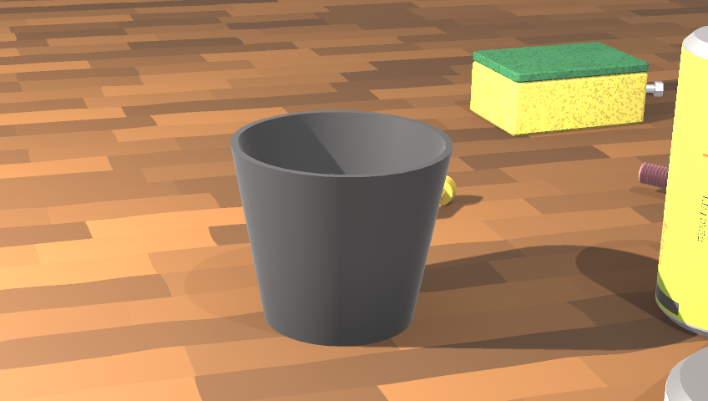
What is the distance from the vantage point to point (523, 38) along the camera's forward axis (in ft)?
3.508

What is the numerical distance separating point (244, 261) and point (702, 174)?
0.214 metres

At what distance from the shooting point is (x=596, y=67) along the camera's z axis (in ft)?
2.684

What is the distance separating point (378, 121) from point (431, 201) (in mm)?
66

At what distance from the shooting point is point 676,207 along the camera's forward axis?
0.546 m

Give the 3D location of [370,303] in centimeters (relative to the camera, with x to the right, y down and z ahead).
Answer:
(0.7, 4.1, 52.7)

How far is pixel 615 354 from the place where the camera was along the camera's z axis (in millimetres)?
533

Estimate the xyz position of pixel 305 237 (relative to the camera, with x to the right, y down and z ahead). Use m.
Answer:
(-0.019, 0.014, 0.512)

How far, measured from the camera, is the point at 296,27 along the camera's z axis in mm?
1090

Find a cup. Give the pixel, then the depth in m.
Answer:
[340,226], 0.506 m

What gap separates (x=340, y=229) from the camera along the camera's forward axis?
1.663 feet

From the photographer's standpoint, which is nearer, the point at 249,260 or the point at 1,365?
the point at 1,365

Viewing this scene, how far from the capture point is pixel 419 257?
1.755 ft

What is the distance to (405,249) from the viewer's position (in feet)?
1.716

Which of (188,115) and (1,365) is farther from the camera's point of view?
(188,115)

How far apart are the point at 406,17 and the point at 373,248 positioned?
64.8 cm

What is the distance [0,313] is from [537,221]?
0.273 meters

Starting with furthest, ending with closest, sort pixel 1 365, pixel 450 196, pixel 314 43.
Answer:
pixel 314 43, pixel 450 196, pixel 1 365
